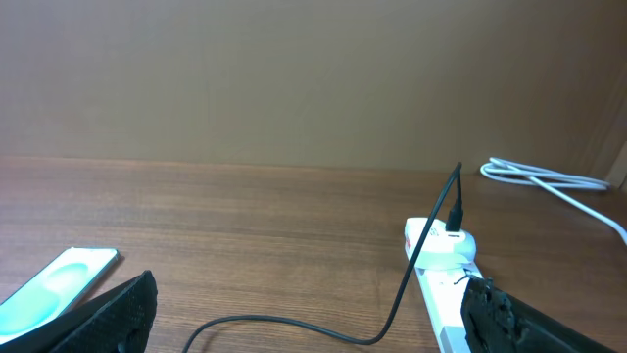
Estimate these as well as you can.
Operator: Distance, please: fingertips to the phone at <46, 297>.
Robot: 35.5 cm from the fingertips.
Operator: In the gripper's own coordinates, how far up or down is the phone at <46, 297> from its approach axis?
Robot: Move 17.1 cm down.
